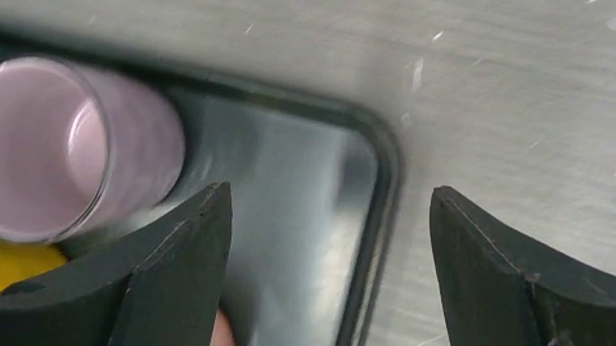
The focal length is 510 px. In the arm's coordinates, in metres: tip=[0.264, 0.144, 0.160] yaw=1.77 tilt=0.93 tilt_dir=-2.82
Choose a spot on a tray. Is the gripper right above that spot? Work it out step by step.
Tray: at (310, 163)
Going straight down, the gripper lands at: (375, 178)
Error right in the image: about -0.038 m
Error up in the image: about 0.008 m
Image right, in the arm's axes = (cos(yaw), sin(yaw)) = (cos(1.77), sin(1.77)) = (-0.198, 0.980)
Image up, in the arm's axes = (-sin(yaw), cos(yaw)) = (-0.980, -0.198)
Move = error right * image right + error up * image up = -0.038 * (-0.198, 0.980) + 0.008 * (-0.980, -0.198) = (0.000, -0.039) m
Goal = tip + move = (0.264, 0.144) + (0.000, -0.039) = (0.264, 0.105) m
Distance to move = sqrt(0.000^2 + (-0.039)^2) = 0.039 m
Lined up (within 0.02 m)? 0.039 >= 0.02, so no
